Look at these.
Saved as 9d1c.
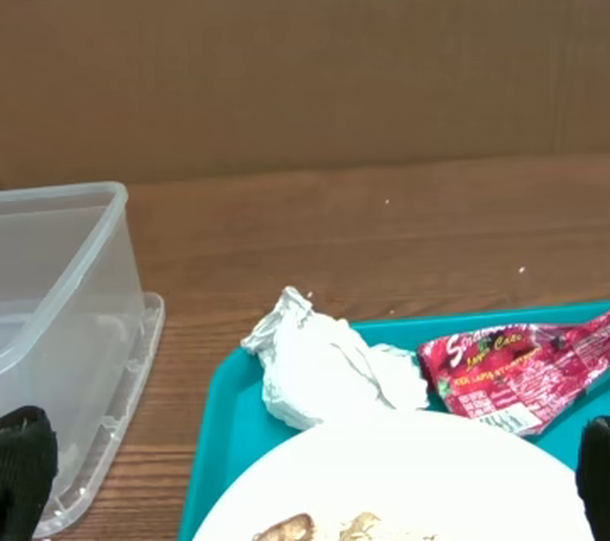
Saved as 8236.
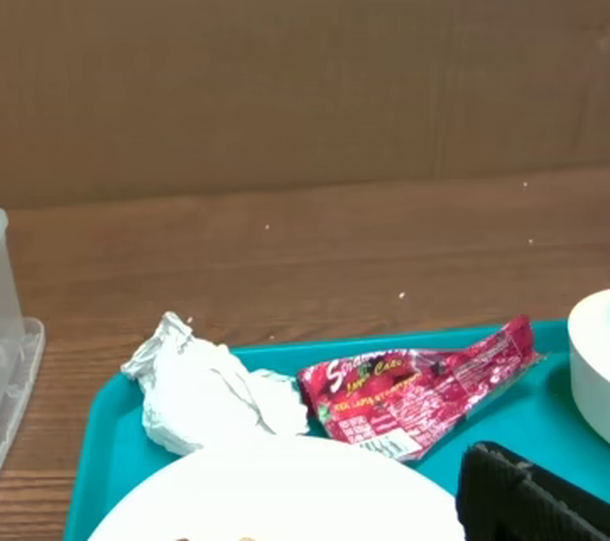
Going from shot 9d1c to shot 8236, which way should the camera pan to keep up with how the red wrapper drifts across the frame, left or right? left
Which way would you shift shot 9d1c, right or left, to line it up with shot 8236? left
